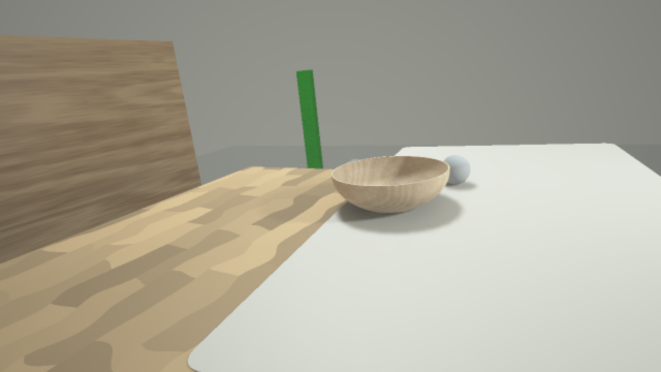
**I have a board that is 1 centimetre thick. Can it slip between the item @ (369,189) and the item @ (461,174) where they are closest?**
yes

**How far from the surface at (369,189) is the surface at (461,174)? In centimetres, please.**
16

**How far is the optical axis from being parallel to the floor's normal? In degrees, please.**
74

